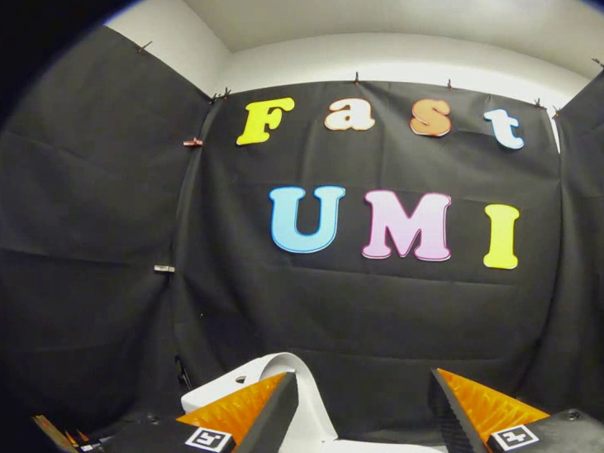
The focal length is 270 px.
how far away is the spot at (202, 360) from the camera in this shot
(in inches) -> 39.3
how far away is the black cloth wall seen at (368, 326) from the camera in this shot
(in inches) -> 35.0
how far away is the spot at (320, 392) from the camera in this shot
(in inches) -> 34.4
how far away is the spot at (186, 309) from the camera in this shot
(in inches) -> 41.8
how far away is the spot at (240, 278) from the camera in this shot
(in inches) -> 41.3
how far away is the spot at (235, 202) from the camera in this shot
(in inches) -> 46.6
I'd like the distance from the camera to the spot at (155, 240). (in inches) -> 42.0
